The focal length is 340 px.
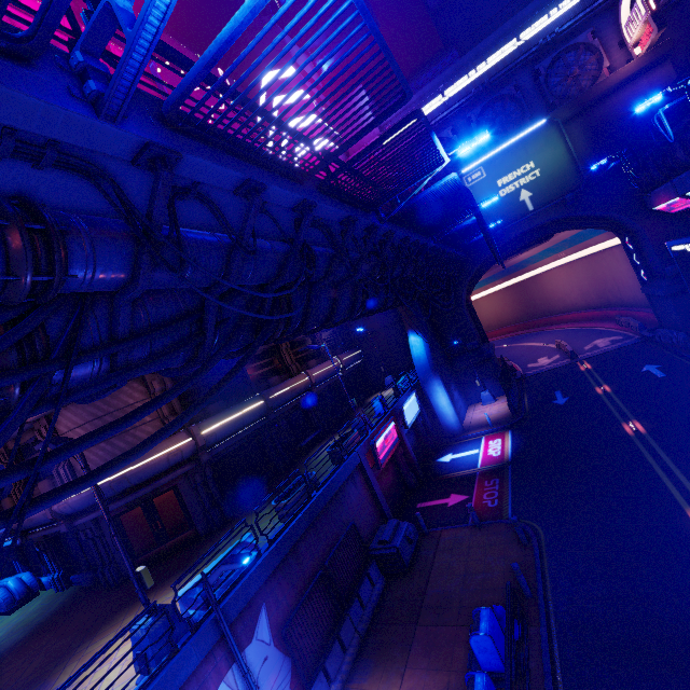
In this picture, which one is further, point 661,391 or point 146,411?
point 661,391

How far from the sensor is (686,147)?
17.2 meters

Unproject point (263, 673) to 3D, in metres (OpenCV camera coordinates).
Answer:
(-2.20, 8.88, 9.34)

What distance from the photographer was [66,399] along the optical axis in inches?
155

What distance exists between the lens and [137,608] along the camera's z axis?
1157 centimetres

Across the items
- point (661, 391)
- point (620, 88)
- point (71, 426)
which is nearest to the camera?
point (71, 426)

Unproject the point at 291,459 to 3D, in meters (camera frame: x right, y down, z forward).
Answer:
(-3.34, 7.19, 21.59)

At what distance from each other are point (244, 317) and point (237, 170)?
2.61 meters

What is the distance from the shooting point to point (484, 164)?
2698 centimetres

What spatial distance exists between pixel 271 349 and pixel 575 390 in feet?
71.5

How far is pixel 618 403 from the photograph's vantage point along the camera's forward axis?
20.1 m

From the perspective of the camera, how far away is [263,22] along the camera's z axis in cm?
3366

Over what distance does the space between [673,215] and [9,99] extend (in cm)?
3278

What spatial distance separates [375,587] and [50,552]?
628 inches

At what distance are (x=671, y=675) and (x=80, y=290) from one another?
13445 millimetres

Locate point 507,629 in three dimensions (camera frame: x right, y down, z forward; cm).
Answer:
(407, 712, 865)

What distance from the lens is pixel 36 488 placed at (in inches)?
653

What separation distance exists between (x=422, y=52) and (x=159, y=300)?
43933 millimetres

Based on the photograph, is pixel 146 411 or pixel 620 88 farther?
pixel 620 88

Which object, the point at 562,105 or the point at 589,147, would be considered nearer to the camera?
the point at 589,147

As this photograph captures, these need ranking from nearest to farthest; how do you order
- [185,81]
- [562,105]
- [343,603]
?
[185,81], [343,603], [562,105]

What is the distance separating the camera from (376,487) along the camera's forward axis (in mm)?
16750

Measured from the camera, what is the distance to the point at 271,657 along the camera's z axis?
9.67 meters
